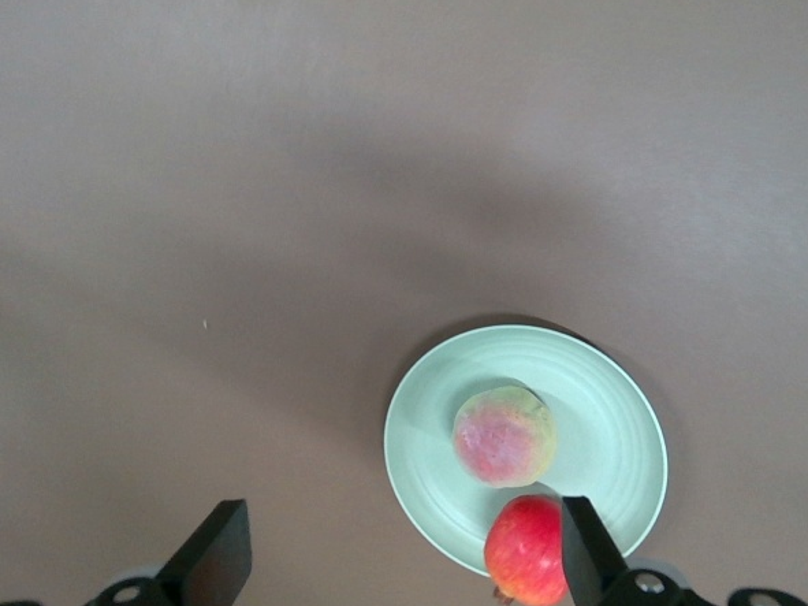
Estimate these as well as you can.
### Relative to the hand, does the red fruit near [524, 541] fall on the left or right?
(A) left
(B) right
B

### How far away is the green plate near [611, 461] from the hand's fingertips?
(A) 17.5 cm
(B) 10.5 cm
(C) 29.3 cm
C

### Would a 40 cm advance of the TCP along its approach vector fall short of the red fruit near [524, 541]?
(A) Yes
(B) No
B

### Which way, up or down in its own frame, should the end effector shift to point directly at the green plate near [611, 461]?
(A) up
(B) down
B

